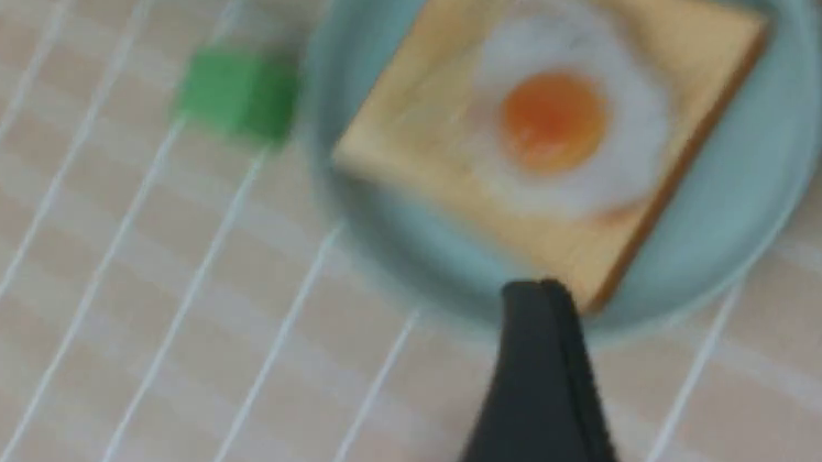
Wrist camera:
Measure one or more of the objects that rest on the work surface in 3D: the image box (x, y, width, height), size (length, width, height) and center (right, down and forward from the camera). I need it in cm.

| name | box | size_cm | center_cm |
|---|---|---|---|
| green block | [173, 47, 126, 98] | [3.7, 3.3, 3.4] | [-6.7, -5.4, 40.1] |

